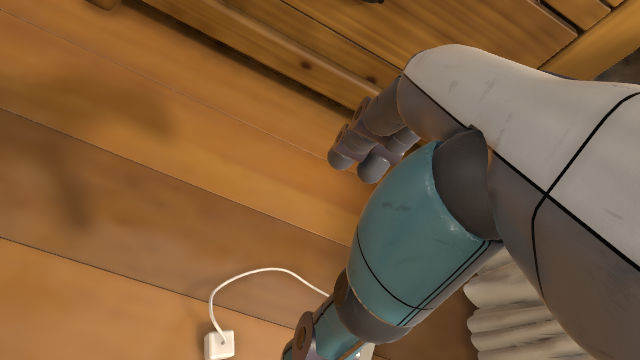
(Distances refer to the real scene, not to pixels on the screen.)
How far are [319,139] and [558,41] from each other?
1.229ft

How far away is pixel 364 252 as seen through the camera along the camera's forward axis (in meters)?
0.112

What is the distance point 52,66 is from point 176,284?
339mm

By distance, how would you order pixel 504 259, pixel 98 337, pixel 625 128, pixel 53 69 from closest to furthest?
pixel 625 128, pixel 98 337, pixel 53 69, pixel 504 259

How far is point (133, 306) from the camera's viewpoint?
0.402m

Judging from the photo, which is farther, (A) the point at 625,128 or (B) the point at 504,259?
(B) the point at 504,259

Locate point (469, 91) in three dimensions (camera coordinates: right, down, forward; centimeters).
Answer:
(4.2, -2.5, 10.2)

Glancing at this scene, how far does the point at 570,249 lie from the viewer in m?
0.066

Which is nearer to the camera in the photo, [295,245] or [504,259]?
[295,245]

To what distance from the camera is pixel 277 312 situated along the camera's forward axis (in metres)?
0.470

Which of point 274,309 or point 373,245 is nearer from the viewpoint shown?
point 373,245

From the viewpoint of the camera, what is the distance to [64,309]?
1.225 feet

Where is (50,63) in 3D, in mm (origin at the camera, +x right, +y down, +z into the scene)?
(-362, -156, 491)

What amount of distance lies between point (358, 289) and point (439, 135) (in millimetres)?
55

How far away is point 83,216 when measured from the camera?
0.421 metres

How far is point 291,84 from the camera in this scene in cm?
68.3

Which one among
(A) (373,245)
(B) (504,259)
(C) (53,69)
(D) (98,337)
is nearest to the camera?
(A) (373,245)

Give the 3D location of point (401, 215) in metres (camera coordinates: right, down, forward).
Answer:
(0.022, 0.010, 0.100)

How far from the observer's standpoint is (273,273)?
0.492m

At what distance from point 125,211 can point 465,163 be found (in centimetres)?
44.9

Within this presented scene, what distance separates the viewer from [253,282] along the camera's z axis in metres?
0.474

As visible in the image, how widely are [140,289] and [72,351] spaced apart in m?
0.081

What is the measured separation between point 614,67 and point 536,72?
0.682 metres
